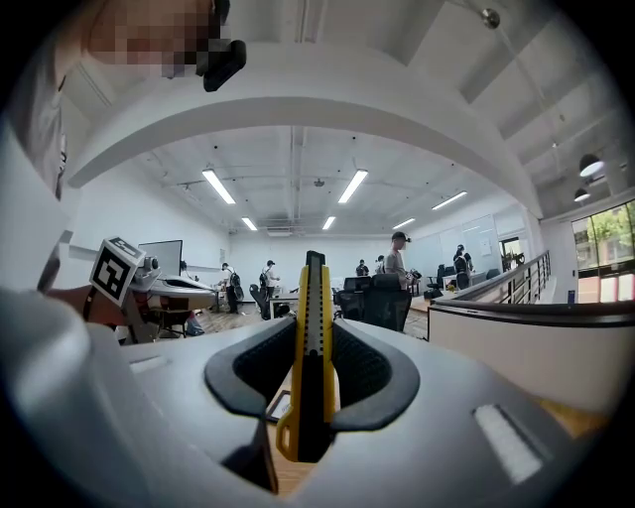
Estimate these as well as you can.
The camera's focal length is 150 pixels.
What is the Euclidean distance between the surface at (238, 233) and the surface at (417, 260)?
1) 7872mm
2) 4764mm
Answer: 1
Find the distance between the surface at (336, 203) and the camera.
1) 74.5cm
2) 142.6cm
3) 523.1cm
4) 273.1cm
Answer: 3
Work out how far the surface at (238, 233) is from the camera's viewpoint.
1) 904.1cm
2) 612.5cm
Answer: 2
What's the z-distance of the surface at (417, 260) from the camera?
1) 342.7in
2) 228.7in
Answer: 2
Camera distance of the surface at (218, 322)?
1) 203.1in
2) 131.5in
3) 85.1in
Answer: 2
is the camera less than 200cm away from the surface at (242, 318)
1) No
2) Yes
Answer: 1
